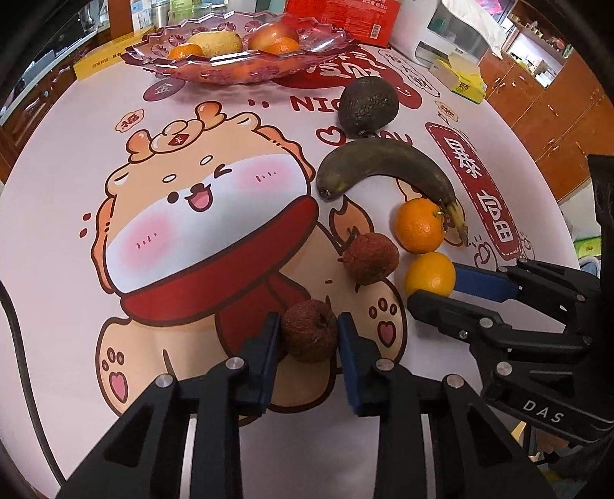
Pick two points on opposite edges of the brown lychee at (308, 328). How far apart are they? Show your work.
Real size: about 3.2 cm
Opposite edges: (306, 300), (312, 364)
Size in the image = sqrt((312 - 306)^2 + (364 - 300)^2) = 64 px
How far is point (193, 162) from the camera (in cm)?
15.7
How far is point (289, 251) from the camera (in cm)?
14.6
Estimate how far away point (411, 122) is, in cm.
24.1
